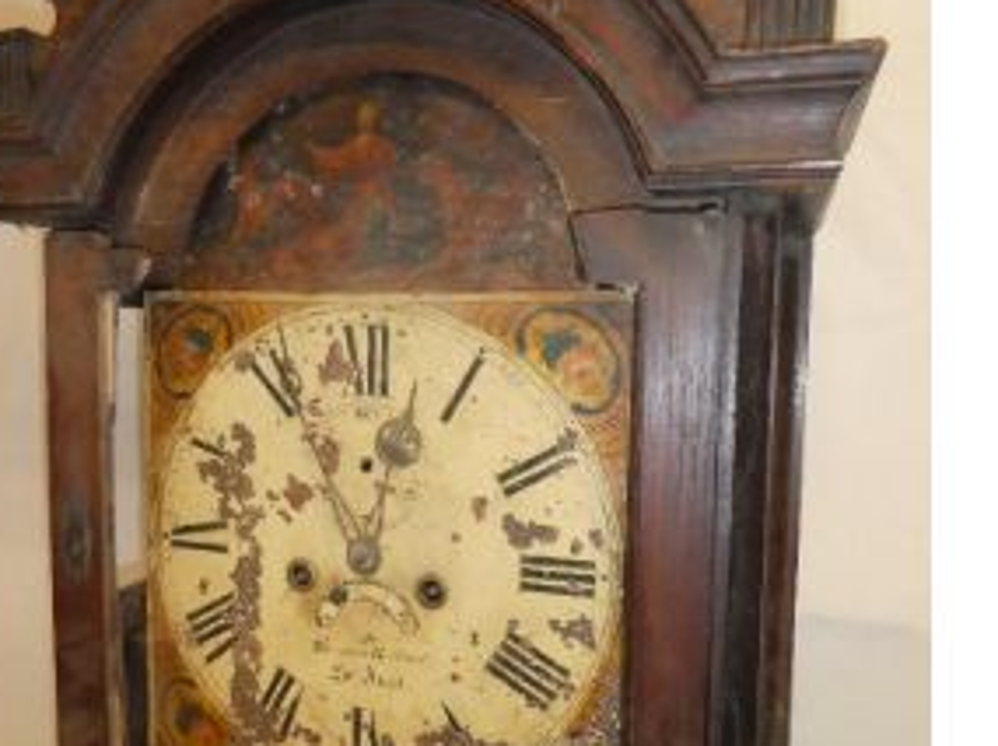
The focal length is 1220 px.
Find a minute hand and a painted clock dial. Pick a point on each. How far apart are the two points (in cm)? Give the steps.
Minute hand: pixel (313, 446), depth ≈ 75.6 cm
Painted clock dial: pixel (383, 537), depth ≈ 74.3 cm
Difference across the image ≈ 7.0 cm
Depth difference = 75.6 - 74.3 = 1.3 cm
Total distance = sqrt(difference across the image^2 + depth difference^2) = sqrt(7.0^2 + 1.3^2) = 7.1 cm
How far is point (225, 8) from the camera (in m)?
0.712
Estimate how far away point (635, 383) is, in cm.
68.9
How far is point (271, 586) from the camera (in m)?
0.770
